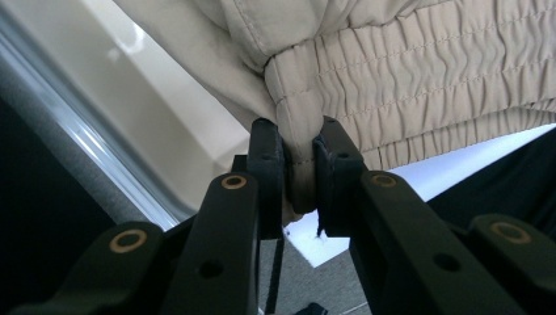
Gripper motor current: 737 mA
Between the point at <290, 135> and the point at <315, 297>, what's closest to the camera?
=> the point at <290, 135>
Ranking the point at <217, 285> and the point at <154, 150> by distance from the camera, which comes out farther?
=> the point at <154, 150>
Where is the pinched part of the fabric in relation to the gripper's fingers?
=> The pinched part of the fabric is between the gripper's two fingers.
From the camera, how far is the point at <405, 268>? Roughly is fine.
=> approx. 0.05 m
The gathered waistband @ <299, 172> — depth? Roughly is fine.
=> approx. 0.10 m
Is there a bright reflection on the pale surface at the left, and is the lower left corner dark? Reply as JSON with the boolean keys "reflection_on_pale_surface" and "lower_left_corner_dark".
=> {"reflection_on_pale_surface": true, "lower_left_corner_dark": true}
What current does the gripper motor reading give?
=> The gripper motor current reads 737 mA.
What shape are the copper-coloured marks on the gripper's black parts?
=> They are round rings.
